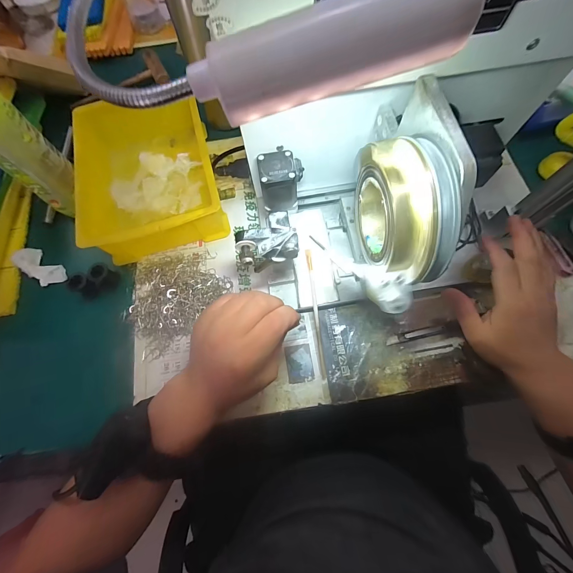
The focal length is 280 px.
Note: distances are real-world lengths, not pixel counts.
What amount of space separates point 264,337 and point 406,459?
413 mm

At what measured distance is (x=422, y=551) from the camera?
0.270m

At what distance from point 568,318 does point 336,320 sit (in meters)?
0.276

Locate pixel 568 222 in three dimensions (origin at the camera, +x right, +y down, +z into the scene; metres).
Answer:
(0.372, -0.084, 0.370)

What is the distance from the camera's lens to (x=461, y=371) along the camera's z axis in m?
0.334

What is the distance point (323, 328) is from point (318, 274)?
0.070 meters

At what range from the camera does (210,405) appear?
0.835 ft

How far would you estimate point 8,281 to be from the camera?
15.49 inches

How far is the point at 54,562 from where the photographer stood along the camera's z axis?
0.804 feet

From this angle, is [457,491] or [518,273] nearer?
[518,273]

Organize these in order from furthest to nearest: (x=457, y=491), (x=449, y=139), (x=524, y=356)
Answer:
(x=457, y=491), (x=524, y=356), (x=449, y=139)

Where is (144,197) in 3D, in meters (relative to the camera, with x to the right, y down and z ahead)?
(-0.201, -0.126, 0.398)

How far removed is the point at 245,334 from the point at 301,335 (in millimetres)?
139

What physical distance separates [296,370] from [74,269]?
36.3cm

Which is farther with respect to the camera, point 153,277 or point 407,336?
point 153,277

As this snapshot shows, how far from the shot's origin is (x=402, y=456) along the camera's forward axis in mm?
479

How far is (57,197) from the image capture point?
1.275 feet

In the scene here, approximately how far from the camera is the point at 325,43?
83 millimetres

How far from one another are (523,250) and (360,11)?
318 millimetres

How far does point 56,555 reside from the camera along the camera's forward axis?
0.815 feet

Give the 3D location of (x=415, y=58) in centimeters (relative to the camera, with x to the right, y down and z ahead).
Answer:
(4.0, -7.1, 8.7)

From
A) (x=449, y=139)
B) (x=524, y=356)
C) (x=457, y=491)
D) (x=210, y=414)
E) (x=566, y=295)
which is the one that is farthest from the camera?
(x=457, y=491)

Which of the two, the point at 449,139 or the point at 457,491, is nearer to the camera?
the point at 449,139
